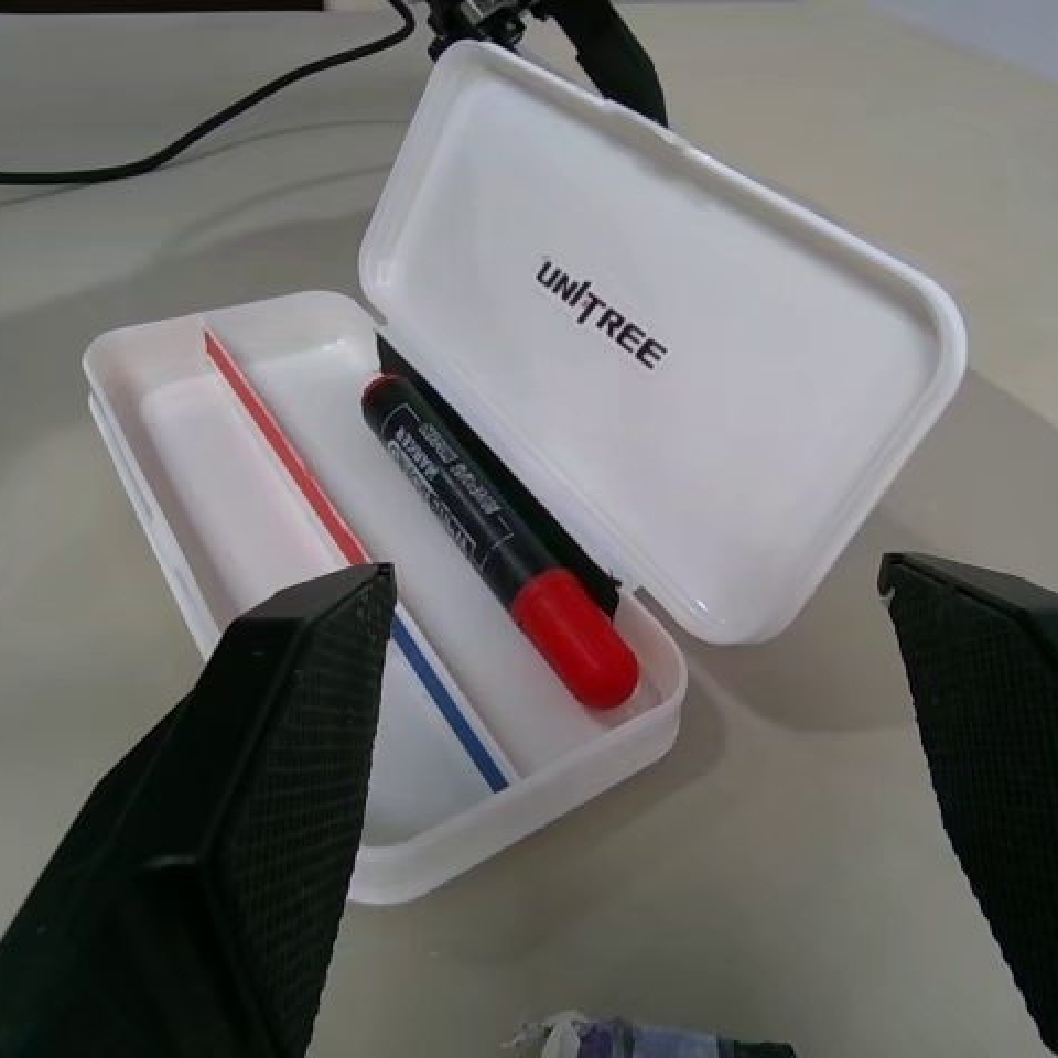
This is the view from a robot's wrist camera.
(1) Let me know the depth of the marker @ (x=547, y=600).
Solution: ~6.9 in.
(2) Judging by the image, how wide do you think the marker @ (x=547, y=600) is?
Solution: ~0.6 in.
